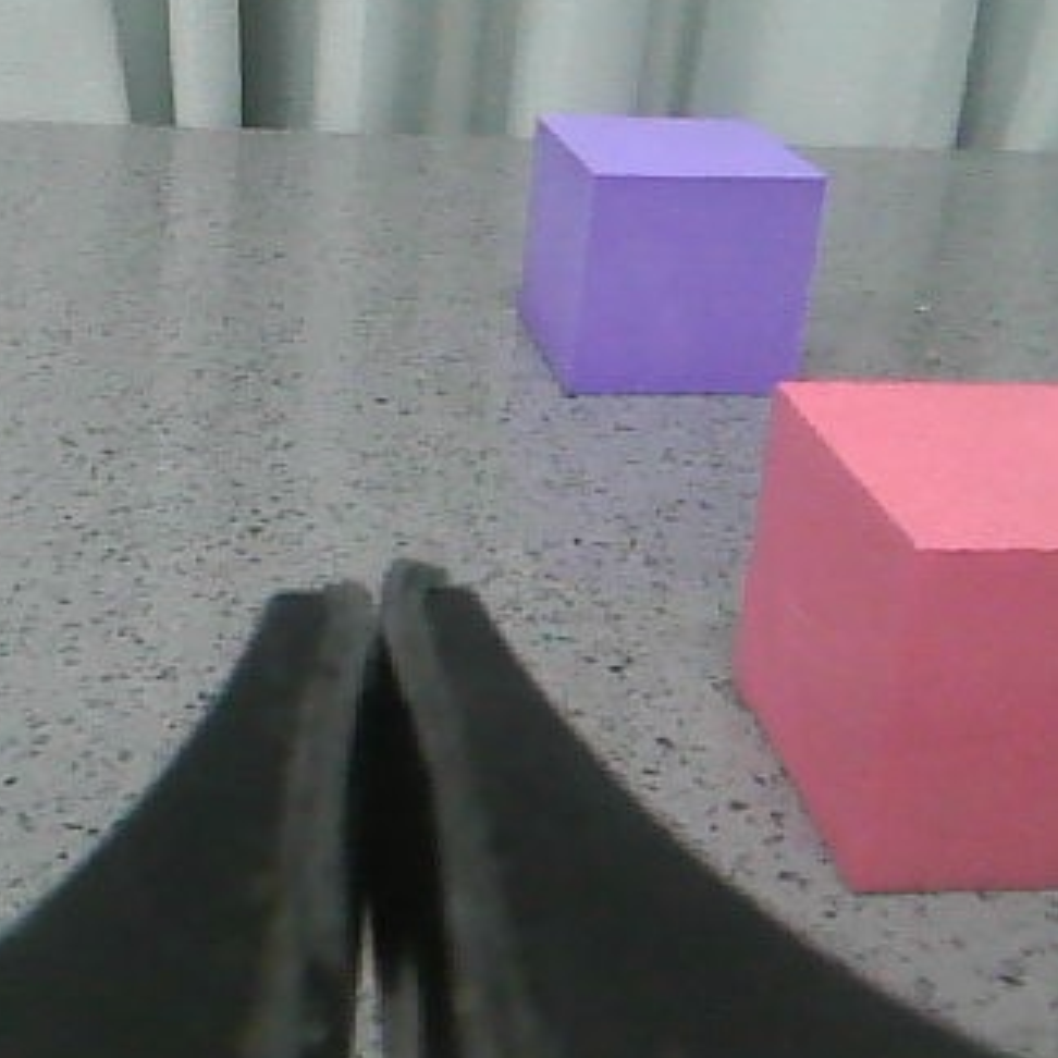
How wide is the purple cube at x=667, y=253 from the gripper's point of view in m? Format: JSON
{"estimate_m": 0.080}

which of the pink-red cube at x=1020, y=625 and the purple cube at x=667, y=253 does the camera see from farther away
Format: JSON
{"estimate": "purple cube"}

